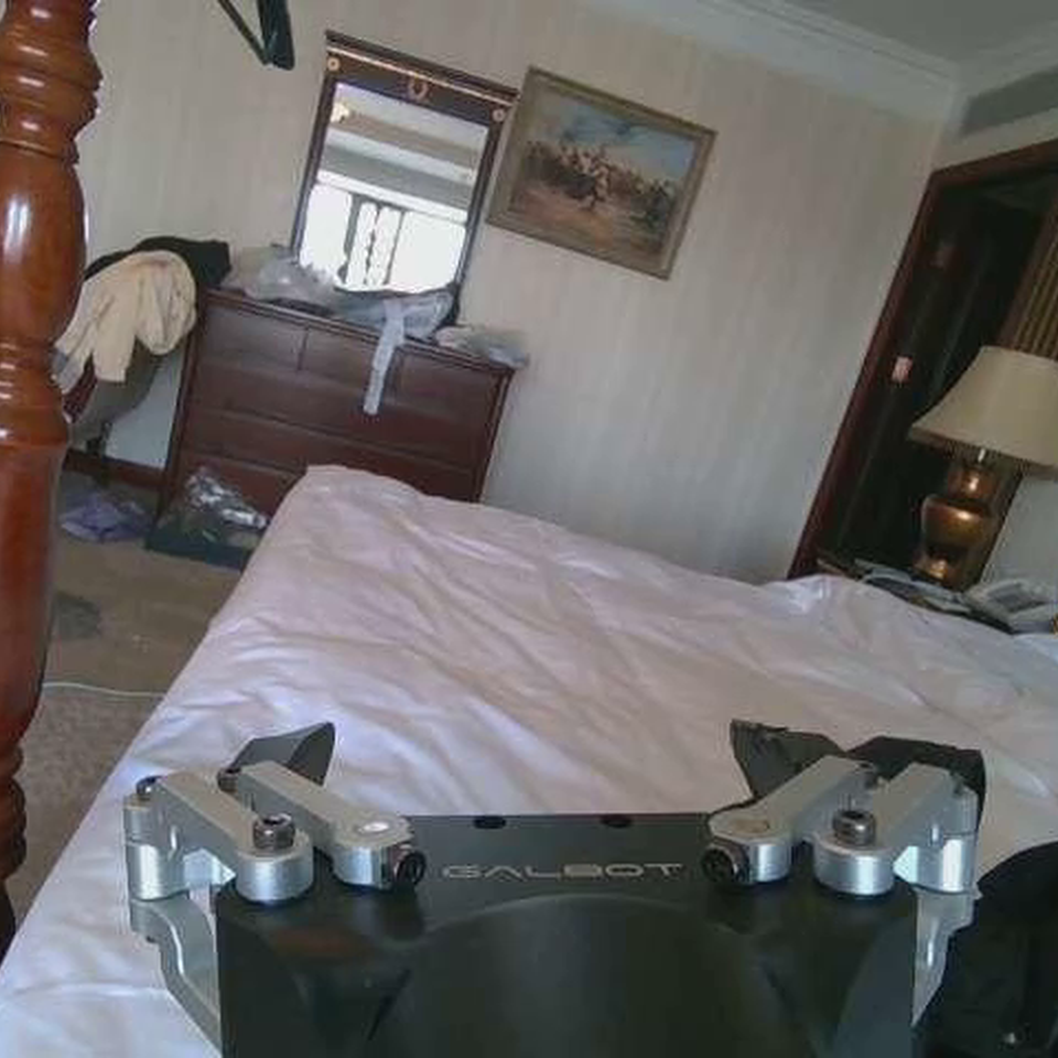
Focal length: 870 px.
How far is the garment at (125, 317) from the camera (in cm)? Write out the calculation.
Real span ≈ 27.0 cm
Edge pixels: (98, 273), (142, 344)
Apparent span = √((142 - 98)² + (344 - 273)²) = 84 px
Depth = focal length × real span / apparent span = 870 × 27.0 / 84 = 279.6 cm
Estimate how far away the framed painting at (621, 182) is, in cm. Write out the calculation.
Real span ≈ 80.0 cm
Edge pixels: (508, 144), (690, 205)
Apparent span = √((690 - 508)² + (205 - 144)²) = 192 px
Depth = focal length × real span / apparent span = 870 × 80.0 / 192 = 362.5 cm
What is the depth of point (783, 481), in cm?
399.8
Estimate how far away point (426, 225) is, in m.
3.499
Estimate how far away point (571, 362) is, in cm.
376.0
